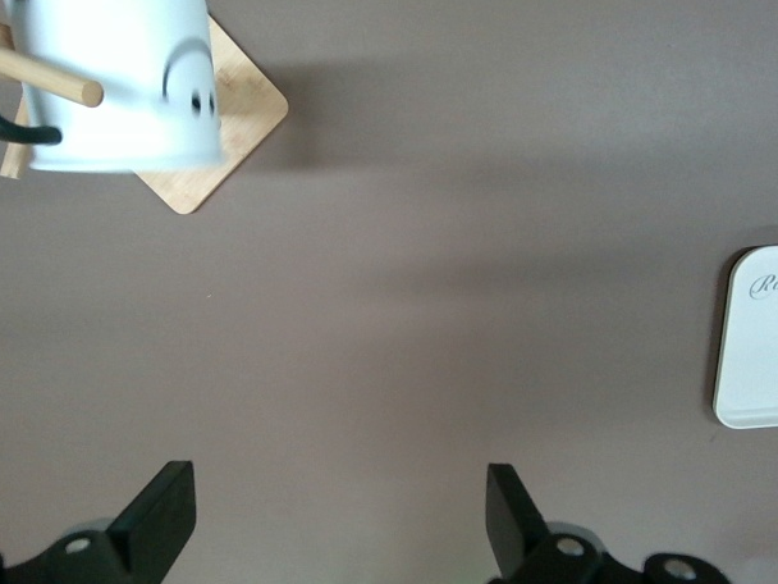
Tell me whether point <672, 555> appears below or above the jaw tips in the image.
below
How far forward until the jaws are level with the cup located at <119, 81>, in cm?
6.6 cm
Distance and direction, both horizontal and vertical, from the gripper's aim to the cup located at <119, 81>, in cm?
left: 10.1 cm, up: 15.4 cm
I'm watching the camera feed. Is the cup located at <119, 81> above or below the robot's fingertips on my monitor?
above
